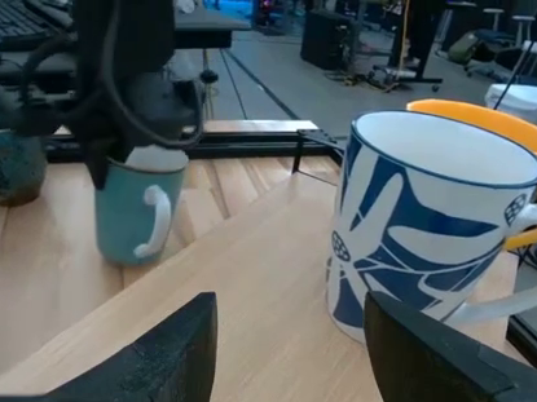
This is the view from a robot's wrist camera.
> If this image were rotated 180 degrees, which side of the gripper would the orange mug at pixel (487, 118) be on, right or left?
Left.
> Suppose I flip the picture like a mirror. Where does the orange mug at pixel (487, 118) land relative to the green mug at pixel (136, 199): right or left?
Left.
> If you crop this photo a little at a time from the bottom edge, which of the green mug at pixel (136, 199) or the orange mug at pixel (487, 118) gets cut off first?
The green mug.
